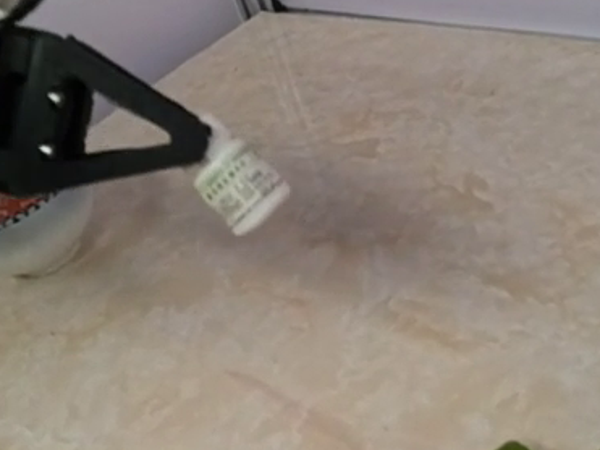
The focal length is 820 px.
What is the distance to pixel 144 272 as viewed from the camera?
1.934 ft

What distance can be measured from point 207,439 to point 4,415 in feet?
0.521

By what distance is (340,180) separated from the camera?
23.73 inches

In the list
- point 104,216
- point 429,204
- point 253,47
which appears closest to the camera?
point 429,204

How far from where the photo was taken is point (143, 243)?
62.2 cm

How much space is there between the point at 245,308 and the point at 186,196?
166 mm

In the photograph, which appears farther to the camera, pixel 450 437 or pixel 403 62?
pixel 403 62

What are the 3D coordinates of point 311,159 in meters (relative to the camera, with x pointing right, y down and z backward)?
(0.009, -0.051, -0.640)

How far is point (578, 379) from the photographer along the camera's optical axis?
38.9 cm

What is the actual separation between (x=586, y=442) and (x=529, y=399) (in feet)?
0.130

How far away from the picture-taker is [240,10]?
39.27 inches

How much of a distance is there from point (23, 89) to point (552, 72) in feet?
1.453

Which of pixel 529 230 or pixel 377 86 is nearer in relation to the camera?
pixel 529 230

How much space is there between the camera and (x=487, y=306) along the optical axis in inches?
17.74

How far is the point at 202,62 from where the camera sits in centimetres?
87.7

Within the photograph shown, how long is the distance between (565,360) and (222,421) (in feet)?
0.612

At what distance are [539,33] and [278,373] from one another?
1.334 ft

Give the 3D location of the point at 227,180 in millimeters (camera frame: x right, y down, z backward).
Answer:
(-30, -19, -343)

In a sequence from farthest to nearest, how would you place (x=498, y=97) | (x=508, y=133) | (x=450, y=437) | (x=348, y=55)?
(x=348, y=55) → (x=498, y=97) → (x=508, y=133) → (x=450, y=437)

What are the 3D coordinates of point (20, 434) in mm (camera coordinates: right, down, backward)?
(-174, 130, -492)

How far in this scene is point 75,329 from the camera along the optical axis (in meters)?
0.563

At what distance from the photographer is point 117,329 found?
546 mm
